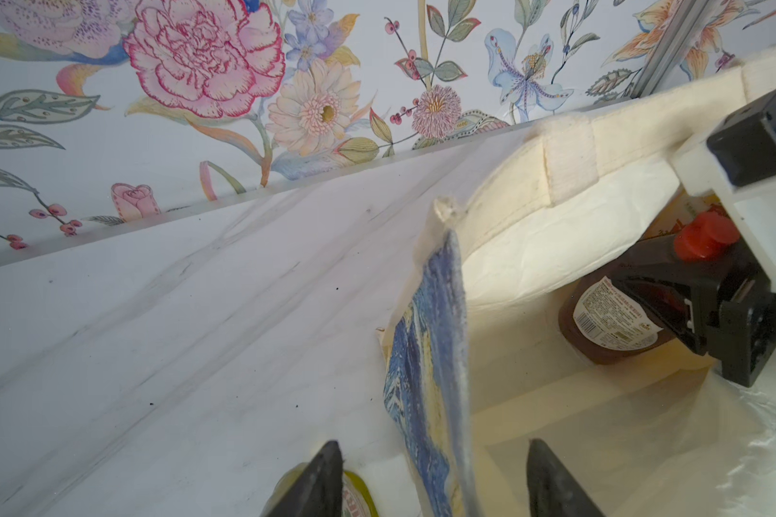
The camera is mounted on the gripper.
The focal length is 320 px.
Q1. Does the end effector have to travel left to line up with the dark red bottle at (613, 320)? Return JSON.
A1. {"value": false}

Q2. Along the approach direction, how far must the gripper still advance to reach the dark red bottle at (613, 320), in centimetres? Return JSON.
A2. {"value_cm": 17.9}

